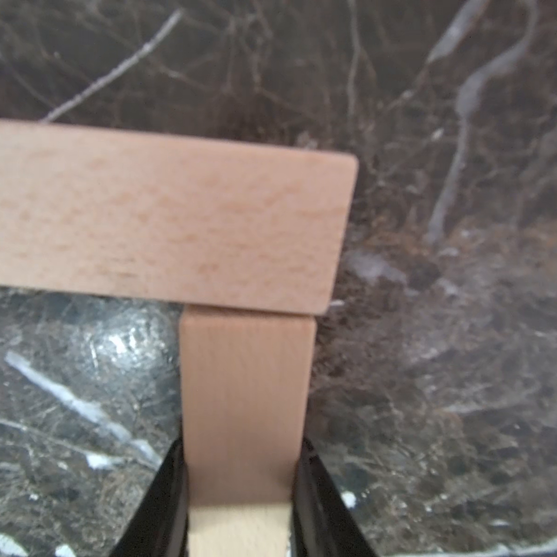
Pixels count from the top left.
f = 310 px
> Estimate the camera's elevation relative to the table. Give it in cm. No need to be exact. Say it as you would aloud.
Seven centimetres.
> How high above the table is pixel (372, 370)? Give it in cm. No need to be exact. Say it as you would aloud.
Zero centimetres.
